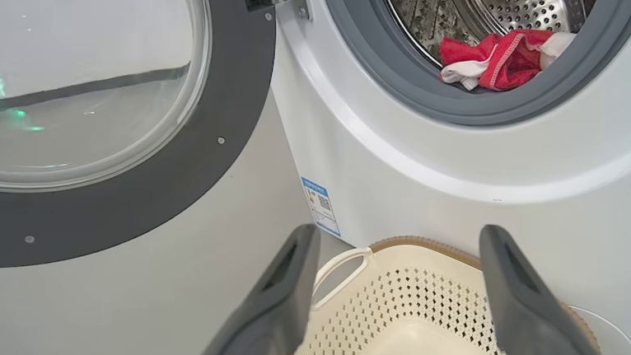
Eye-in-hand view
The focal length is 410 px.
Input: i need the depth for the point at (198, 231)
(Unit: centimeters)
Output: 83.2 cm.
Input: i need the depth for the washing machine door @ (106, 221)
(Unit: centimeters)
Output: 46.2 cm.
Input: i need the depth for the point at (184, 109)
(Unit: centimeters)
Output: 47.1 cm.
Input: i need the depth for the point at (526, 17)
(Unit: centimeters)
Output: 60.2 cm.
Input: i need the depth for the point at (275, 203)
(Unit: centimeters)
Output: 85.5 cm.
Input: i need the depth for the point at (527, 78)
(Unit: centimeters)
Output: 38.8 cm.
